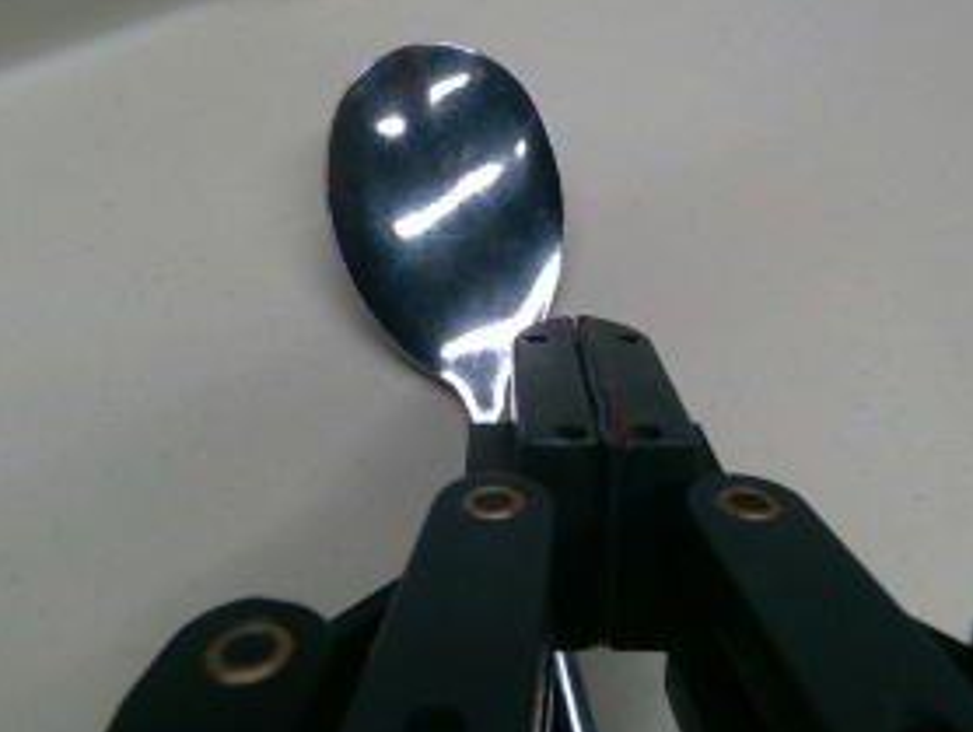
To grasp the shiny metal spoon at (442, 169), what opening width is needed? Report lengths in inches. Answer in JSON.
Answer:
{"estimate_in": 1.2}
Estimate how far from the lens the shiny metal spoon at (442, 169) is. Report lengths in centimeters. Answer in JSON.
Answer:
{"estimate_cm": 10.1}
